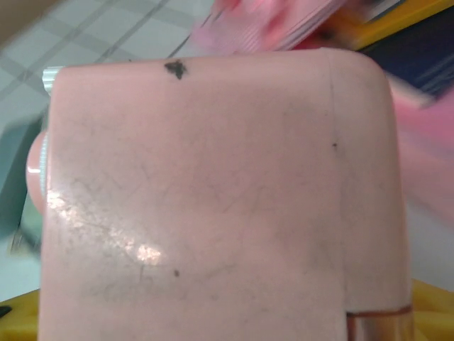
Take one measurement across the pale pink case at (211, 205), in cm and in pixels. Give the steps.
Actual size ≈ 7.0 cm
Opposite edges: (44, 217), (401, 192)
Size in pixels = √((401 - 44)² + (217 - 192)²) = 358 px
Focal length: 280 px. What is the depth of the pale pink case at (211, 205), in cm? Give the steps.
Depth = focal length · actual size / size in pixels = 280 · 7.0 / 358 = 5.5 cm
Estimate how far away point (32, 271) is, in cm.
27.1
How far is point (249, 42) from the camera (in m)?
0.286
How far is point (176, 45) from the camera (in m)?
0.390
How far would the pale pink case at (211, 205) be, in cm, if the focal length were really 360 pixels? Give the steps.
Depth = focal length · actual size / size in pixels = 360 · 7.0 / 358 = 7.0 cm
